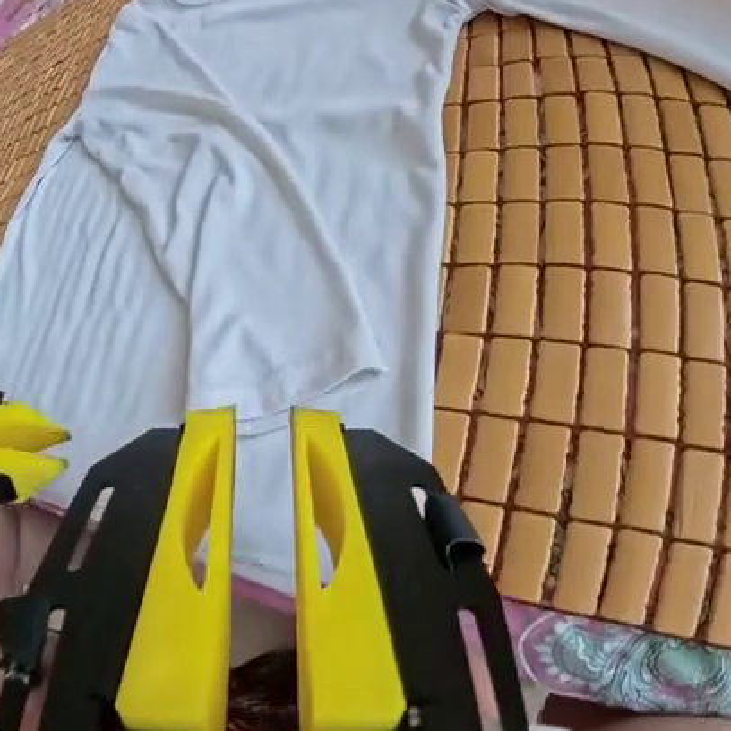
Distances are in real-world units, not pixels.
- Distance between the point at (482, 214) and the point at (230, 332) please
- 15.0cm.
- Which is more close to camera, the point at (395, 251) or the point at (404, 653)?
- The point at (404, 653).
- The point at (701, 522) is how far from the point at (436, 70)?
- 28.3cm.
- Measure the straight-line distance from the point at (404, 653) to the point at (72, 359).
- 33.5cm.
